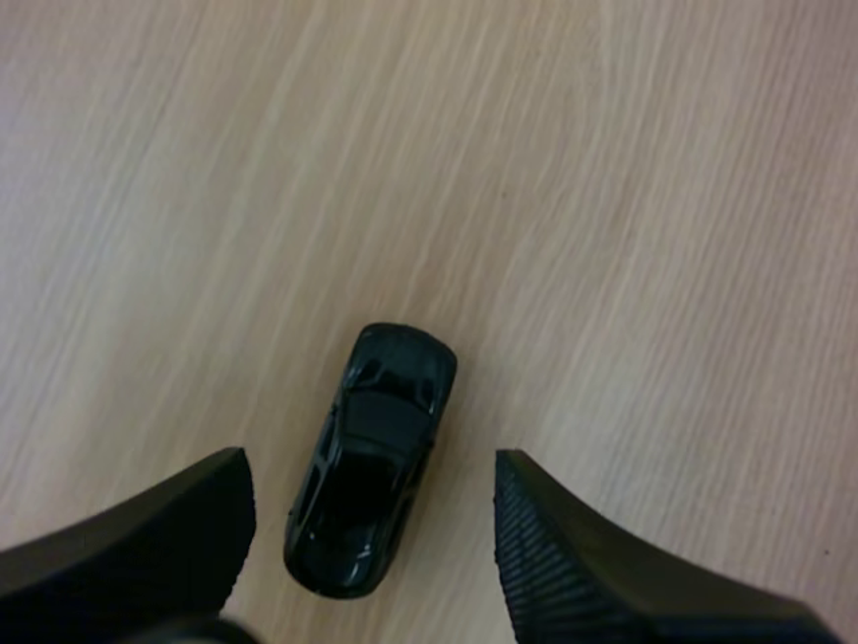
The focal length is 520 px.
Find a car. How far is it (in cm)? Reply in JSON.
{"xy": [373, 463], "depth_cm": 12.4}
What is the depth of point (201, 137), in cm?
14.5
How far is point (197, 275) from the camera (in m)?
0.14
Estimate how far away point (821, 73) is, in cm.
15.7
